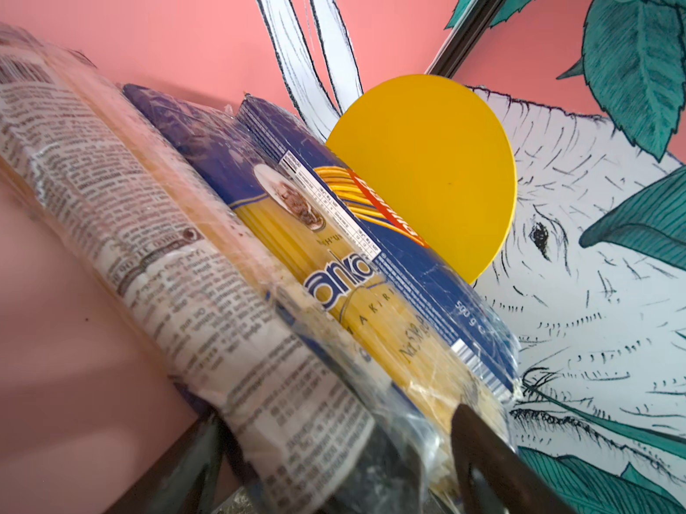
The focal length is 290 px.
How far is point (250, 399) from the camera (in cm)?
8.2
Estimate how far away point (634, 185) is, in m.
0.41
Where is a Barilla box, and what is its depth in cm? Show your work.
Pixel: (444, 299)
Opposite edges: (250, 95), (517, 377)
Size in the image = sqrt((517 - 250)^2 + (377 - 95)^2) = 388 px
True size: about 25.4 cm
Distance from the camera = focal length * true size / size in the image = 290 * 25.4 / 388 = 19.0 cm
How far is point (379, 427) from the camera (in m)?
0.09
